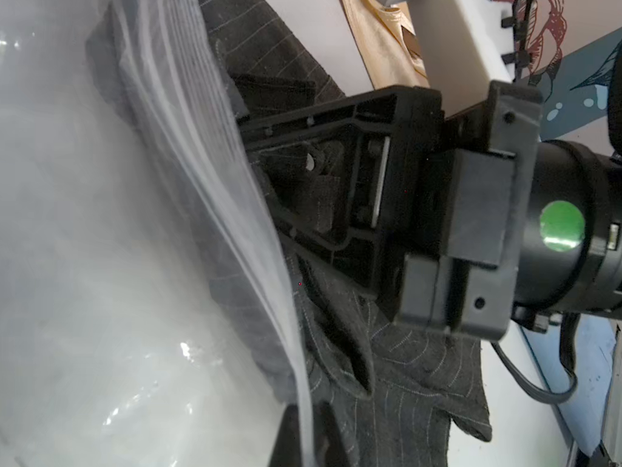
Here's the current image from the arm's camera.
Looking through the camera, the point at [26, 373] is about 15 cm away.
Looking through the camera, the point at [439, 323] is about 11 cm away.
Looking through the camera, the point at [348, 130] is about 14 cm away.
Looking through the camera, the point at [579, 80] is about 51 cm away.
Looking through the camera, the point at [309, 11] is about 31 cm away.
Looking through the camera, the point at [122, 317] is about 17 cm away.
